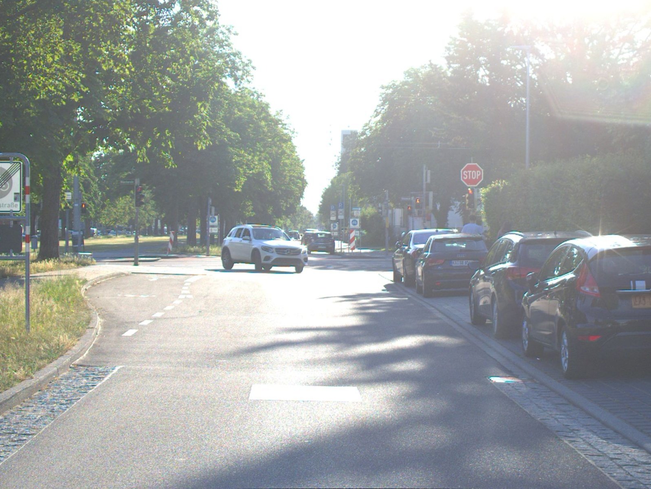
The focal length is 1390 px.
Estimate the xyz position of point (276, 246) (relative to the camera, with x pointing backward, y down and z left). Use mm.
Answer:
(-49890, 64, 1734)

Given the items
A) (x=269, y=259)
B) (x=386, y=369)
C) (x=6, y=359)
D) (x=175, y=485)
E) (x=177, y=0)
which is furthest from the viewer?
(x=269, y=259)

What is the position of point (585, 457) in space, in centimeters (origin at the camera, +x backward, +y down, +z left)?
(-986, 149, -184)

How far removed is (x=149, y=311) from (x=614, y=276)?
1154 cm

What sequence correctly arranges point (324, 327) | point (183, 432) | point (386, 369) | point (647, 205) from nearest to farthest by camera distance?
point (183, 432), point (386, 369), point (324, 327), point (647, 205)

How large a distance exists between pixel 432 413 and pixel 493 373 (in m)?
3.72

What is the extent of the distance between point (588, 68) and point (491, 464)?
40368 mm

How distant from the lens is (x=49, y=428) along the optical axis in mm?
10780

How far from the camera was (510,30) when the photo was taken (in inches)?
1897

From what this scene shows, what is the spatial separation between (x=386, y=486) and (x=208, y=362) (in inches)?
311

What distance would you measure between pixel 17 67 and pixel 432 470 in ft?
64.9

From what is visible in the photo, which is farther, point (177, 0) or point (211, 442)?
point (177, 0)

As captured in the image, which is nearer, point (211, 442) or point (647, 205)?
point (211, 442)

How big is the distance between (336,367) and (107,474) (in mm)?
7336

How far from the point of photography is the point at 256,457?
31.9 feet

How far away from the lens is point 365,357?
17216mm

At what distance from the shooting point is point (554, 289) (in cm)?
1600

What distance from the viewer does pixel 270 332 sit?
20605 millimetres

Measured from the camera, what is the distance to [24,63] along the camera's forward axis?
26649mm

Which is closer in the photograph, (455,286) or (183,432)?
(183,432)

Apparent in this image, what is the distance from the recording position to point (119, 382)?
1383 cm

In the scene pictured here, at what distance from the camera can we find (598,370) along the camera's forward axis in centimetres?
1411

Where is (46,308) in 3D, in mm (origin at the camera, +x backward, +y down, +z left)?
(-20882, 947, 4165)
